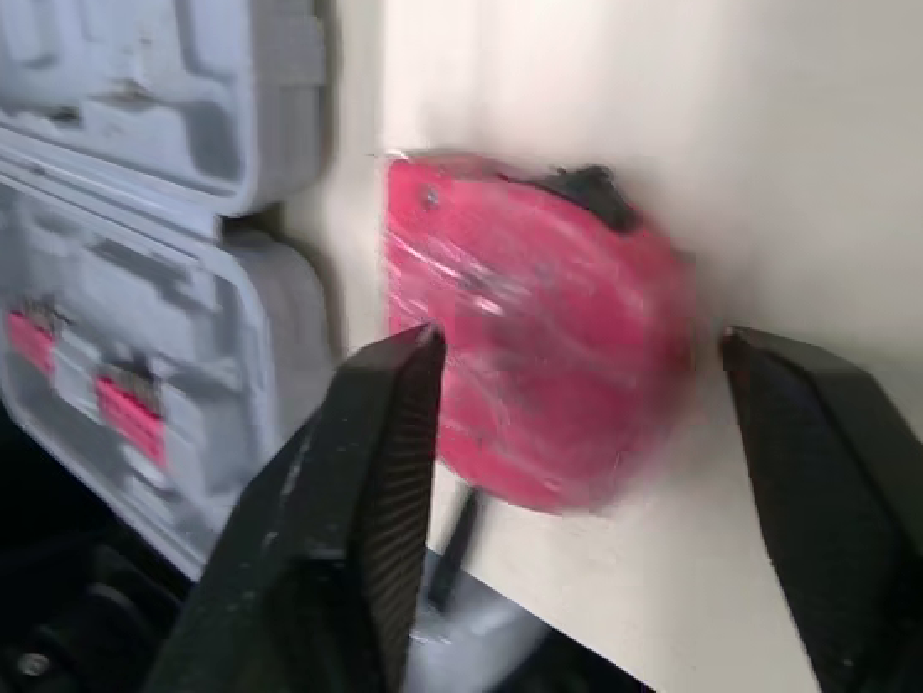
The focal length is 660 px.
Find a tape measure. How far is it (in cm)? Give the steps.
Position in the image: (536, 331)
Edges: (541, 175), (541, 510)
Apparent span = 510 - 175 = 335 px
Real span ≈ 5.7 cm
Depth = focal length * real span / apparent span = 660 * 5.7 / 335 = 11.2 cm
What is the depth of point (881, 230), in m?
0.087
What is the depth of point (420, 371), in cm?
9.0
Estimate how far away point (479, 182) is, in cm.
10.7
